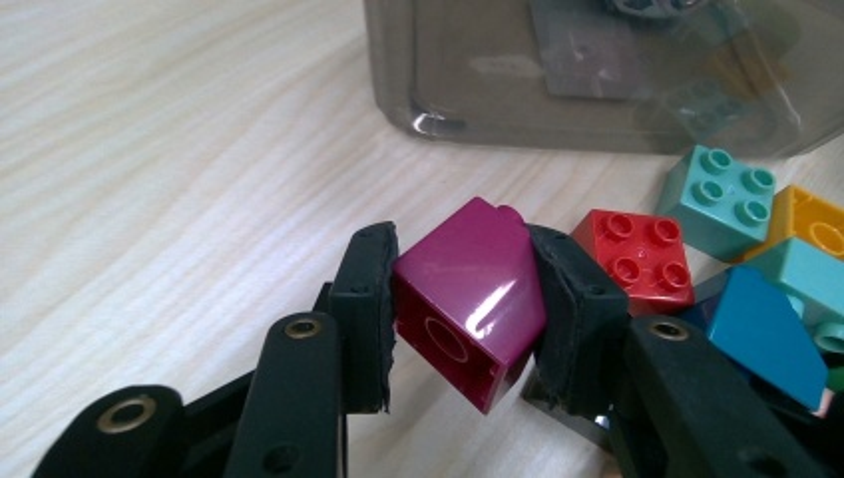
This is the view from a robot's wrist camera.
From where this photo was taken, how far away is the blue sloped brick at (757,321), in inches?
4.8 inches.
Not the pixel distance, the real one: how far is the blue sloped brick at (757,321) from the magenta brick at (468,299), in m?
0.094 metres.
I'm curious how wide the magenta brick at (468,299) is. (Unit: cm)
3.3 centimetres.
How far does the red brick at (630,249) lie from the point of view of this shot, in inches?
5.7 inches.
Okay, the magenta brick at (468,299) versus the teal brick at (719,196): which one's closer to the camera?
The magenta brick.
